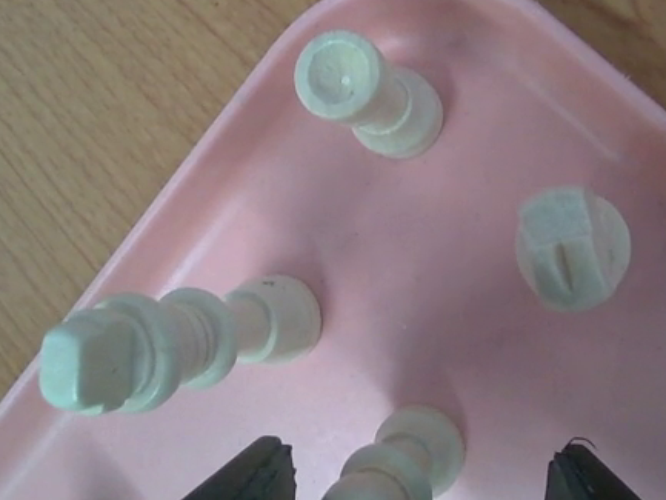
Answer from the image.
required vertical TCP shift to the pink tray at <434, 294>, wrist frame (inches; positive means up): 0.7
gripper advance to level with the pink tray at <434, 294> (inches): 1.2
